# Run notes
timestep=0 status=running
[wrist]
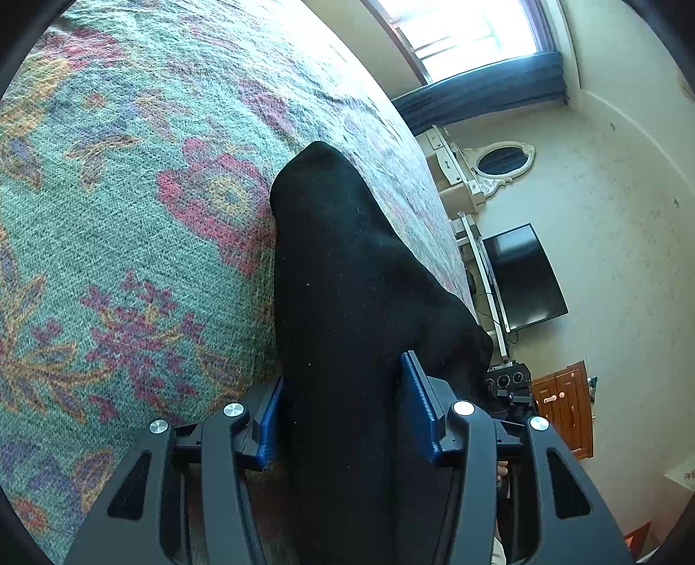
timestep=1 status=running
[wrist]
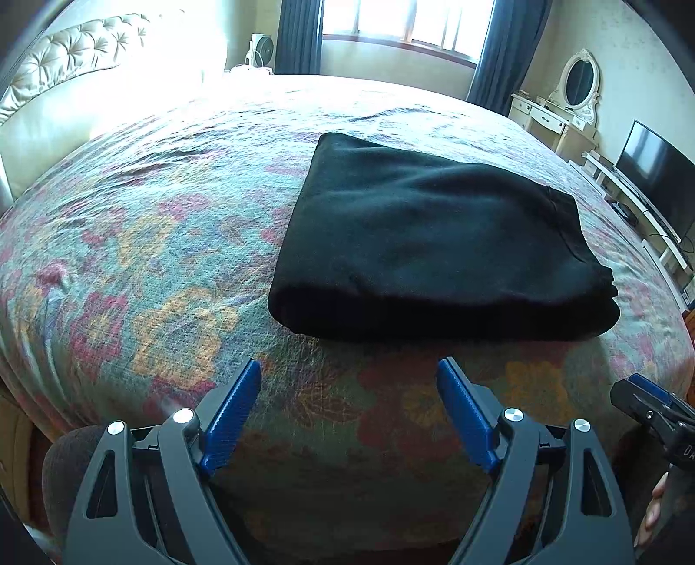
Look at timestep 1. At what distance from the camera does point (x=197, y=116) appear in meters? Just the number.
0.47
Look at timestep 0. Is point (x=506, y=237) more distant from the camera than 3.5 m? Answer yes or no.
no
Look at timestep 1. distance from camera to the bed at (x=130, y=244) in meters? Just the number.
0.18
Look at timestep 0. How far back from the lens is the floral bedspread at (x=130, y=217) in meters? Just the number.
0.07
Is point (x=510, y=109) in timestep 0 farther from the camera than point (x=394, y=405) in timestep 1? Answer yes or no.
yes
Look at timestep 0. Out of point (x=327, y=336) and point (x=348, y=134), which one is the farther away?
point (x=348, y=134)
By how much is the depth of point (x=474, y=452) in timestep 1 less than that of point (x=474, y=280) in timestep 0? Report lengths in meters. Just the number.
2.00
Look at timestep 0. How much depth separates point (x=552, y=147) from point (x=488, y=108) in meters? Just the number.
0.38
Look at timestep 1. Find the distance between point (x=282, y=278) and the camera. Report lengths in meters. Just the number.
0.12
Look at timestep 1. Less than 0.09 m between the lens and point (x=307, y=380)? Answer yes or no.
no
